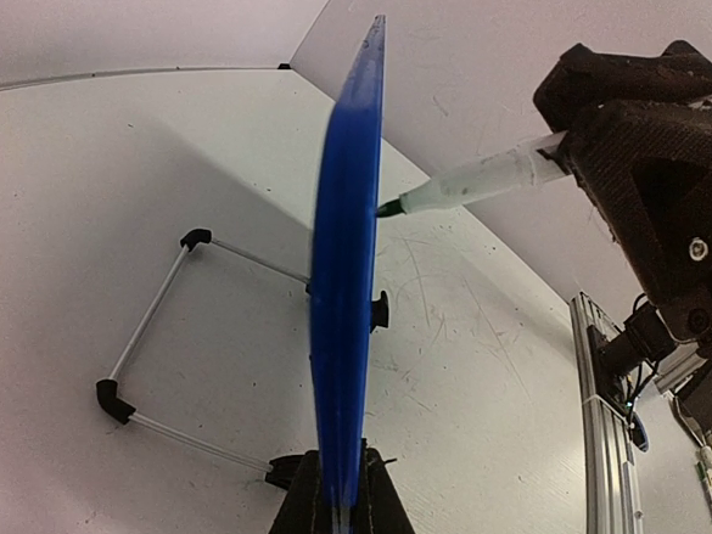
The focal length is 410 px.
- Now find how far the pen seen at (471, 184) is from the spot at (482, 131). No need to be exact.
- Roughly 68cm in a straight line.
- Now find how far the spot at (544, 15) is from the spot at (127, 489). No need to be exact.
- Roughly 81cm in a straight line.
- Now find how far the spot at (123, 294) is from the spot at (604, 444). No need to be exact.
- Roughly 53cm in a straight line.
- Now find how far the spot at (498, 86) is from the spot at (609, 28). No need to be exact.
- Roughly 24cm in a straight line.
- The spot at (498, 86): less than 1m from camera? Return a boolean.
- True
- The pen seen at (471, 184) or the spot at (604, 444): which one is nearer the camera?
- Should be the pen seen at (471, 184).
